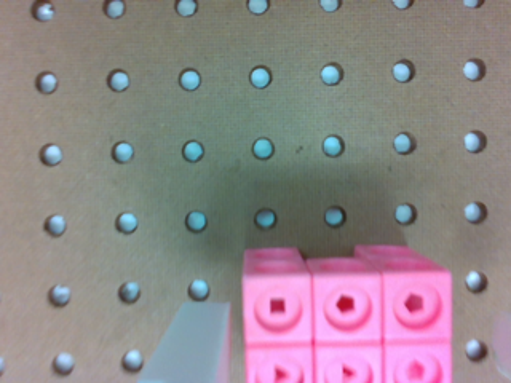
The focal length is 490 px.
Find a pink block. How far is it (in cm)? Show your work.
Position in the image: (347, 315)
Opposite edges: (343, 259), (347, 343)
Size in the image = sqrt((347 - 343)**2 + (343 - 259)**2) = 84 px
Actual size ~ 2.6 cm
Depth = focal length * actual size / size in the image = 490 * 2.6 / 84 = 15.2 cm
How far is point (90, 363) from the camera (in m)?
0.180
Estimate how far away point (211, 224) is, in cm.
17.7
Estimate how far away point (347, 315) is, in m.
0.140
